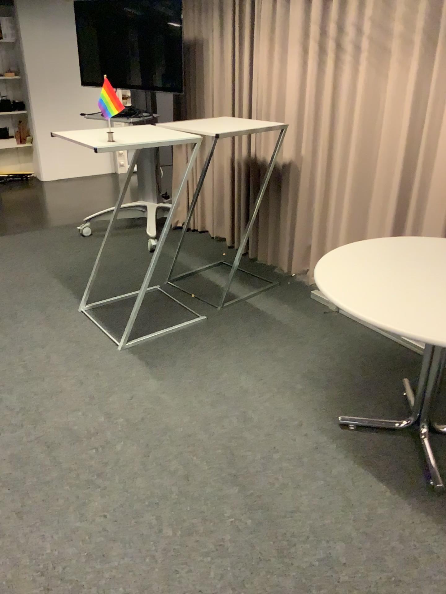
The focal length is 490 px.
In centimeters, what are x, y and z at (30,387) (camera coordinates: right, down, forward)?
(-94, 48, 242)

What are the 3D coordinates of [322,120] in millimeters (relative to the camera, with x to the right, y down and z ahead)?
(618, -1043, 3023)

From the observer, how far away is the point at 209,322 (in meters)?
3.02

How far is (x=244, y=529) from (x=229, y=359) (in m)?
1.07

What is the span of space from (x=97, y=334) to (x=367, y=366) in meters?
1.53

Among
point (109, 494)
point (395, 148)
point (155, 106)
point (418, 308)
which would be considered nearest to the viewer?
point (418, 308)

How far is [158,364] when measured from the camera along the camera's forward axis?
103 inches

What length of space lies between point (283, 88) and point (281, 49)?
0.24 metres

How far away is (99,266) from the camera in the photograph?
3.77 m

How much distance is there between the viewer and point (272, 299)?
3.32 meters

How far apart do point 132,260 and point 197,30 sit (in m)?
1.88

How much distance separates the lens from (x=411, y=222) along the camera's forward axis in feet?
8.91

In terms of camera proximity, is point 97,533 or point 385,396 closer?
point 97,533

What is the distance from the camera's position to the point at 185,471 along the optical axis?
1.94 meters

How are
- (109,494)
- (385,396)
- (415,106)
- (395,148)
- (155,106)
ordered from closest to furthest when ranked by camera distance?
(109,494) → (385,396) → (415,106) → (395,148) → (155,106)

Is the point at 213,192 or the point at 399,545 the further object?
the point at 213,192

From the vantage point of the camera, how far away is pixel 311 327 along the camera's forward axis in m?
2.97

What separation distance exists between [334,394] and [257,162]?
2000mm

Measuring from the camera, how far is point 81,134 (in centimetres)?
274

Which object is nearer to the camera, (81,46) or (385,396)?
(385,396)

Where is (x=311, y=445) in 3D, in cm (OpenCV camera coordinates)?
(37, 65, 206)

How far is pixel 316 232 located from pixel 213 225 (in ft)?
3.89

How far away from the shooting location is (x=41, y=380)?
97.4 inches
